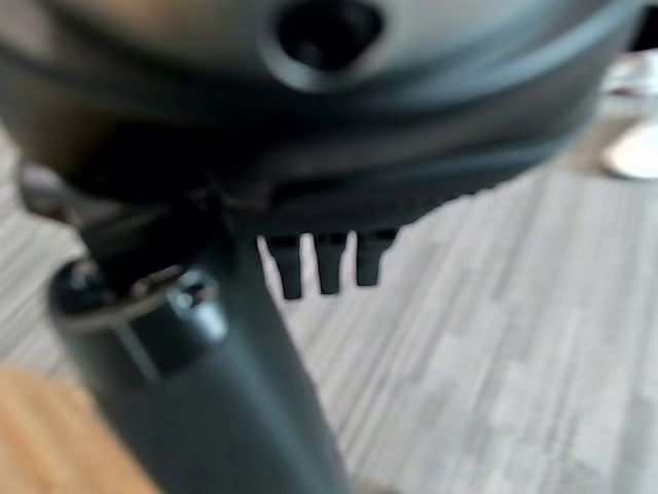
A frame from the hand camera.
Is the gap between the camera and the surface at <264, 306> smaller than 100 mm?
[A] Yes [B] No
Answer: [A]
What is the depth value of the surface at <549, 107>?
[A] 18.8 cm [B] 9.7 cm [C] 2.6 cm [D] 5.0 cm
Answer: [D]
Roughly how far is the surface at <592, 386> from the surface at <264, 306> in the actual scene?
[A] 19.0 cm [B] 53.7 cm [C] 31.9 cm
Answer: [B]
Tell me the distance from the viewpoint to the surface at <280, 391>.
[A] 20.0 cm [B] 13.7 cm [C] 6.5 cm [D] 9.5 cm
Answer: [C]
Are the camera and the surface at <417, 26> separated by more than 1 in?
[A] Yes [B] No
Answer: [A]
